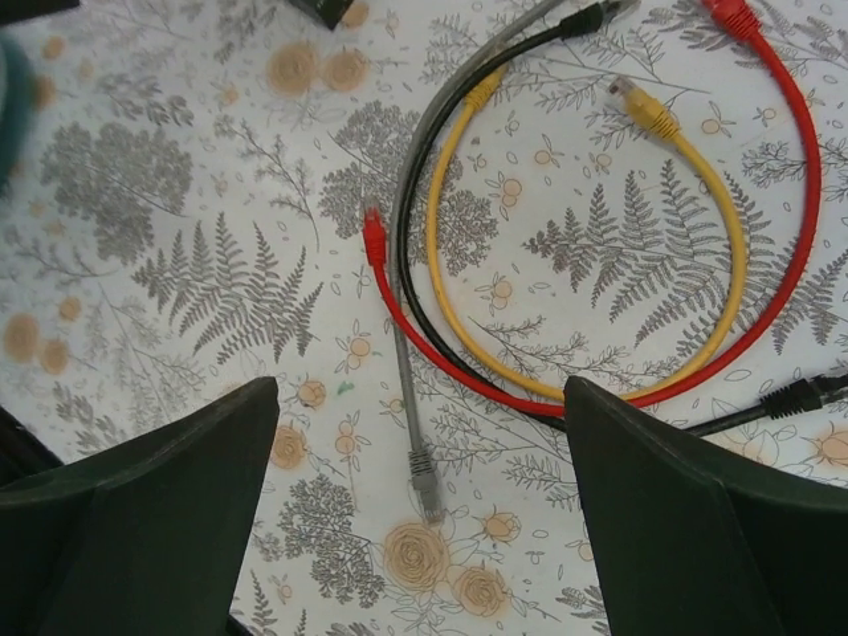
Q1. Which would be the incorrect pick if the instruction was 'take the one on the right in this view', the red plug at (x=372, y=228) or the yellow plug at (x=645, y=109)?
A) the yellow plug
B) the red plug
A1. B) the red plug

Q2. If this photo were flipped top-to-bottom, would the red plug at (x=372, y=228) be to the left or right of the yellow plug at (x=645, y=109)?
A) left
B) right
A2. A) left

